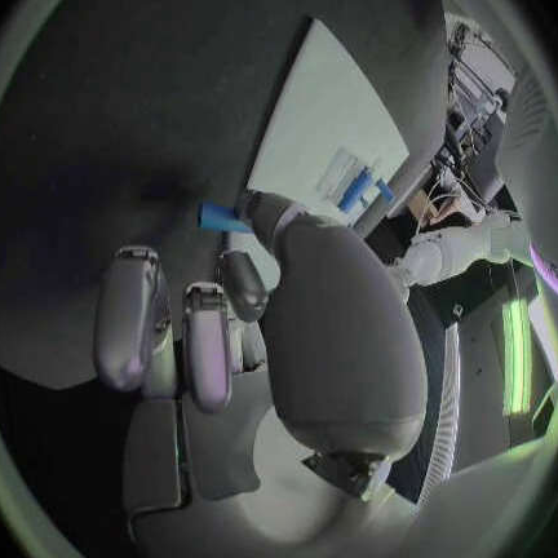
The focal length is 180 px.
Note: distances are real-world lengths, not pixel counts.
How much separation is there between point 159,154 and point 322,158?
0.521 ft

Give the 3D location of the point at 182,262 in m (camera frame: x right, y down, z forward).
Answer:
(-0.109, -0.014, 0.177)

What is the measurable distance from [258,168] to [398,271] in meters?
0.425

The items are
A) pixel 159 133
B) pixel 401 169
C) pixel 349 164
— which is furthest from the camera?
pixel 401 169

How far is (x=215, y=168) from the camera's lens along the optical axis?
4.63 inches

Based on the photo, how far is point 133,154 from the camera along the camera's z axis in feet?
0.233

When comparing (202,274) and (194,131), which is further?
(202,274)

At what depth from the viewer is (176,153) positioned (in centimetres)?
9.0

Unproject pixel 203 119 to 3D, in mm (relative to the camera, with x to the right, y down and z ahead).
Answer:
(-47, -80, 84)

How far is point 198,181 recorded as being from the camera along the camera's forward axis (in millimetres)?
117

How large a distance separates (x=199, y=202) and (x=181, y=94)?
0.075 m

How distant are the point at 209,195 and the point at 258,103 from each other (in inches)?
2.85

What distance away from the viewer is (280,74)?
85mm

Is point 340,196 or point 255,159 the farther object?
point 340,196

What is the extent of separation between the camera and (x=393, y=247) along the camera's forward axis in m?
2.063

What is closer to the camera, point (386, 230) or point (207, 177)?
point (207, 177)

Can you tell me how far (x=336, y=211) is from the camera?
29.7cm

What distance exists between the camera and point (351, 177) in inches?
8.06

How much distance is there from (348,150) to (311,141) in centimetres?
7.0

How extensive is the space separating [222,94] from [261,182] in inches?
3.07

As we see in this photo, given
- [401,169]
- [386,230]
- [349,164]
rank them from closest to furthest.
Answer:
[349,164] < [401,169] < [386,230]

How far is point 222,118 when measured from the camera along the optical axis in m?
0.091

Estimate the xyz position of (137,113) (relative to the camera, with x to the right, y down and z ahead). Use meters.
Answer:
(-0.076, -0.072, 0.057)
